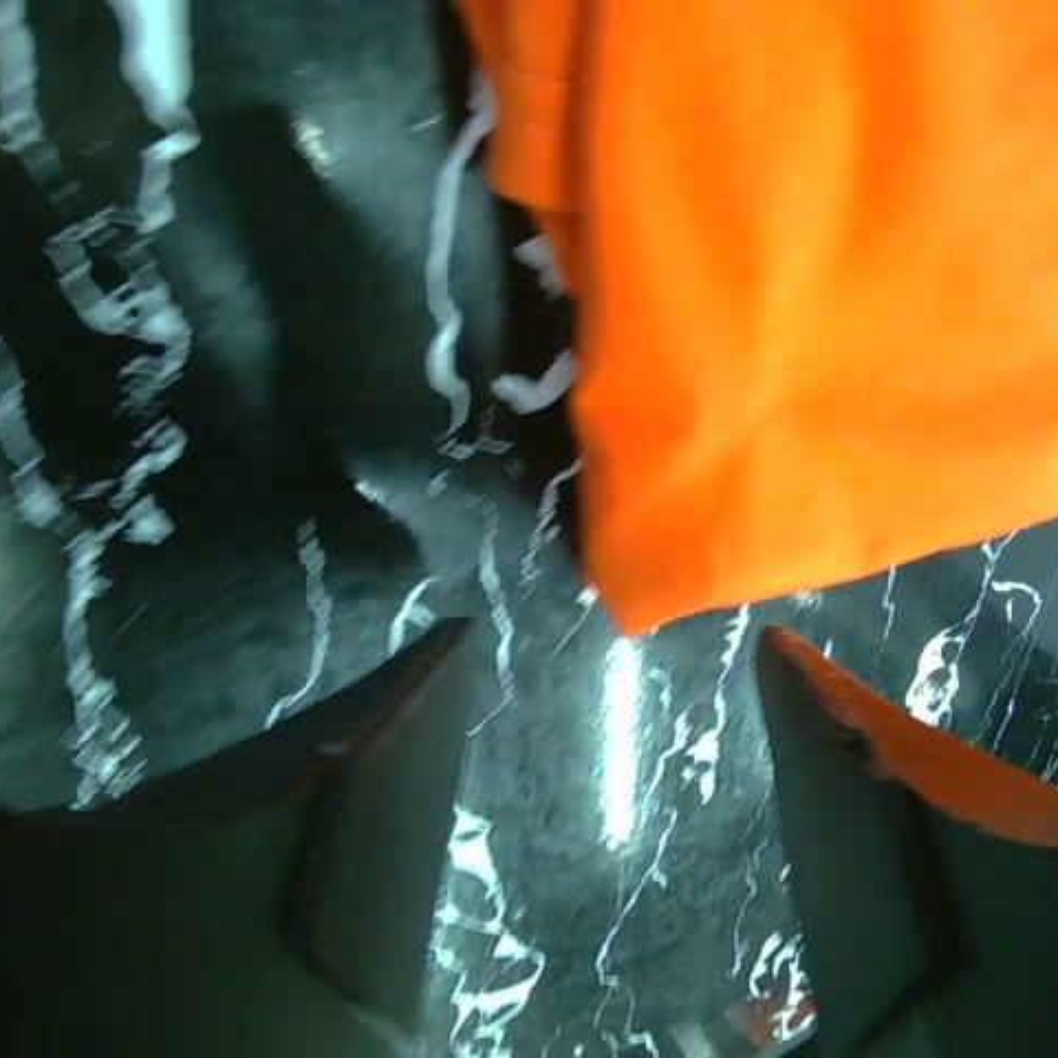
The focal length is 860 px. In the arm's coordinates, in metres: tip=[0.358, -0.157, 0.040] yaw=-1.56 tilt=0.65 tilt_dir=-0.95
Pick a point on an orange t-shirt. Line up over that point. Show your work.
Orange t-shirt: at (900, 258)
Spot straight below the gripper: (537, 571)
Error right in the picture ≈ 0.057 m
Error up in the picture ≈ 0.060 m
Picture right, in the arm's axes = (cos(yaw), sin(yaw)) = (cos(-1.56), sin(-1.56)) = (0.011, -1.000)
Picture up, in the arm's axes = (-sin(yaw), cos(yaw)) = (1.000, 0.011)
Move = error right × picture right + error up × picture up = 0.057 × (0.011, -1.000) + 0.060 × (1.000, 0.011) = (0.061, -0.056) m
Goal = tip + move = (0.358, -0.157) + (0.061, -0.056) = (0.419, -0.213) m
Distance to move = √(0.061² + (-0.056)²) = 0.083 m
Lined up already (within 0.02 m)? 0.083 ≥ 0.02, so no
